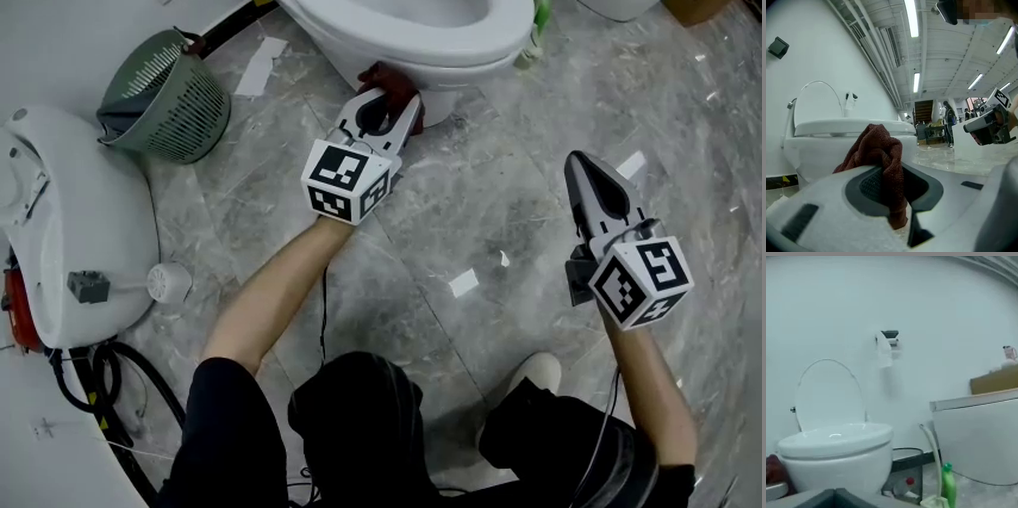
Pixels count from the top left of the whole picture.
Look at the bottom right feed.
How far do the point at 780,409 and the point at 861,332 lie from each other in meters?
0.919

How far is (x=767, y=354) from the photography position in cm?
96.1

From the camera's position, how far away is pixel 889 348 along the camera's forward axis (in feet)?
3.939

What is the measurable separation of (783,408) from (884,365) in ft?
2.684

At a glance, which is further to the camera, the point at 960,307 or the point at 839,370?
the point at 960,307

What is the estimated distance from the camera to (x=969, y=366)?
5.497ft

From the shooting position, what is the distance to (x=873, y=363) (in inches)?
49.84

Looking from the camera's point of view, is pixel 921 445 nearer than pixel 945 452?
No

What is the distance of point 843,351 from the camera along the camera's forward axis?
119.8 cm

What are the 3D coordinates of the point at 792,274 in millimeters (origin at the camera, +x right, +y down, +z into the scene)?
(-891, -1175, 1242)

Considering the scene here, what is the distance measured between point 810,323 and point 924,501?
1.422 m

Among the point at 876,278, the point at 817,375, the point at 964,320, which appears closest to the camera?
the point at 817,375

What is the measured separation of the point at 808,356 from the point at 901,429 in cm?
94.3

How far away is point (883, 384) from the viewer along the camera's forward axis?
1253mm

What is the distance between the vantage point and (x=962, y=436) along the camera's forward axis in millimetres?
924

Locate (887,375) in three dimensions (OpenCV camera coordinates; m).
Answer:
(-0.039, -0.049, 1.281)

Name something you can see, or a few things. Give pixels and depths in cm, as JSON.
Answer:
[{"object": "toilet", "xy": [833, 444], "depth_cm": 23.2}]

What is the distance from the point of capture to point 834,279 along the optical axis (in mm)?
1375
